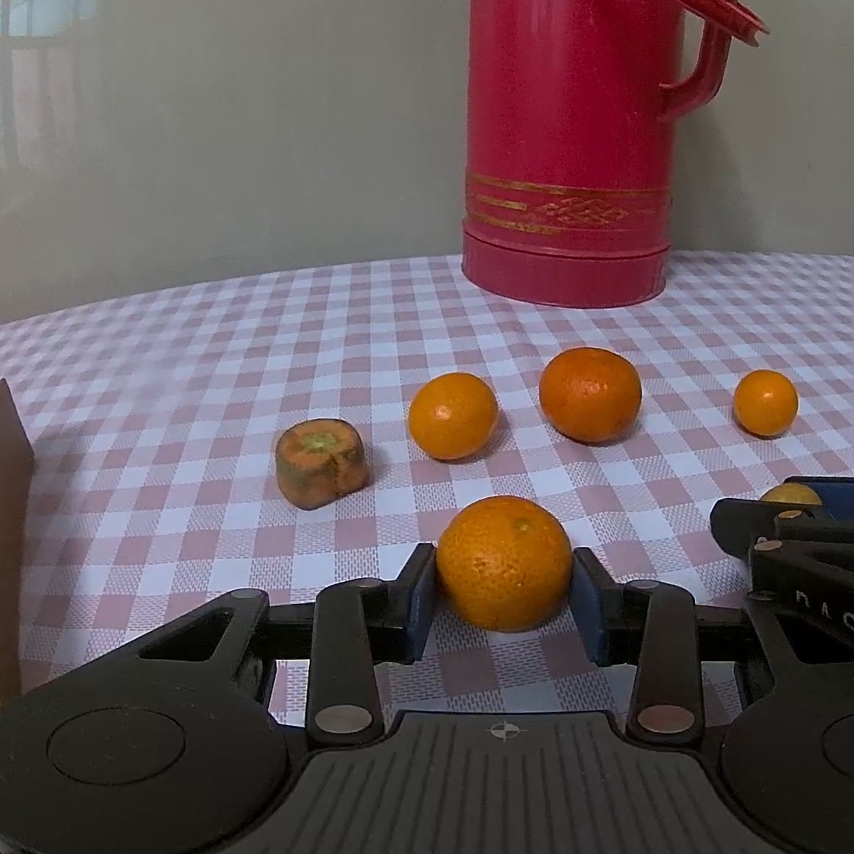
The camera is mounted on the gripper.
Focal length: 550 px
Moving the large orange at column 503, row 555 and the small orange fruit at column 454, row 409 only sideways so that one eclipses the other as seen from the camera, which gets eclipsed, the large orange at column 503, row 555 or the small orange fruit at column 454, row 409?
the small orange fruit
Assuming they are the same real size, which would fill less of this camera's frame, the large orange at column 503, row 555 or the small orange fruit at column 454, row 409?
the small orange fruit
